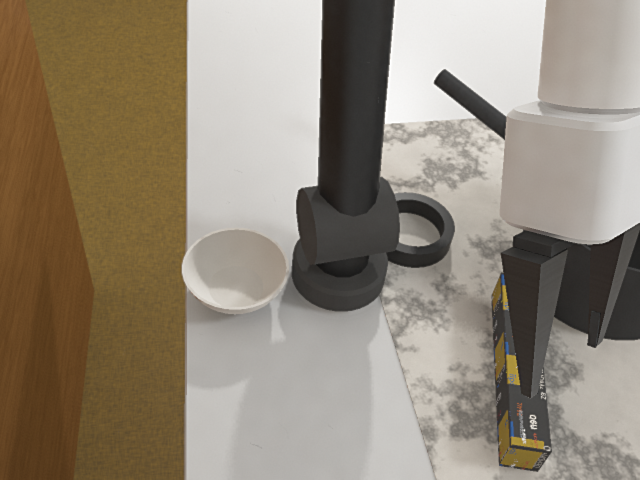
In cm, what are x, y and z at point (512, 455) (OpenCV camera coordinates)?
(17.6, 19.7, 66.6)

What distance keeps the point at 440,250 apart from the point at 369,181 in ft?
0.573

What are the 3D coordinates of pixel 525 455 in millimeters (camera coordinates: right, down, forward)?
(187, 196, 663)

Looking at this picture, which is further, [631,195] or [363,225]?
[363,225]

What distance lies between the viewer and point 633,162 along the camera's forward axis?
1.053ft

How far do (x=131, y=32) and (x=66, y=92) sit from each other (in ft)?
1.272

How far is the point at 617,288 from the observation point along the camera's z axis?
1.339 ft

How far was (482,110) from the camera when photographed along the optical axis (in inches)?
33.03

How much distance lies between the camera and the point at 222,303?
2.562ft

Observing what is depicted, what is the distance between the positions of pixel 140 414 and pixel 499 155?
3.267 feet

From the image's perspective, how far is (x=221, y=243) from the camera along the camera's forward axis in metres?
0.811

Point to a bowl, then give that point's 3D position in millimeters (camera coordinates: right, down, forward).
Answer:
(235, 270), at (-94, 34, 813)

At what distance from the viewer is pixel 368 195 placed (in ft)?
2.323

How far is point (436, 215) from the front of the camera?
2.877ft

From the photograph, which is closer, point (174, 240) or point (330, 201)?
point (330, 201)

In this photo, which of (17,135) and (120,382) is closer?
(17,135)

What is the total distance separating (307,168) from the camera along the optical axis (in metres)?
0.942

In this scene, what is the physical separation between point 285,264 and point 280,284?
0.074 feet
